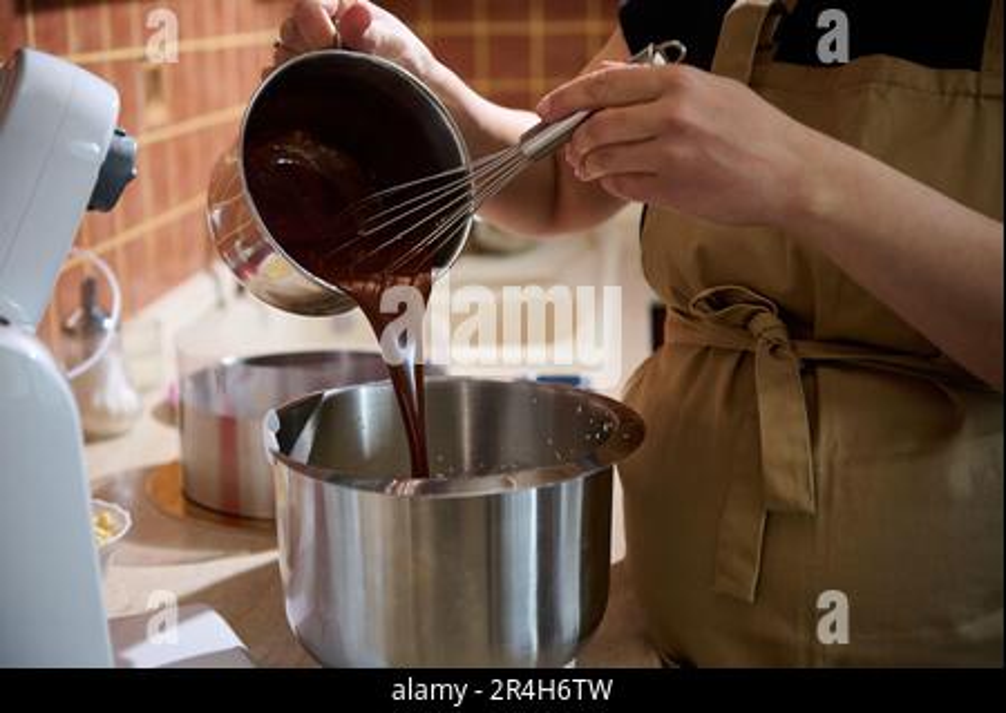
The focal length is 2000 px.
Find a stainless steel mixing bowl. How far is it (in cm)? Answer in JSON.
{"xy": [450, 526], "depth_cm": 107.7}
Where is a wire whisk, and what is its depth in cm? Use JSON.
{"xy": [457, 188], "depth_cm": 126.0}
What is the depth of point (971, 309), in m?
1.04
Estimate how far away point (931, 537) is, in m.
1.12
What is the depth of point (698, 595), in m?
1.21
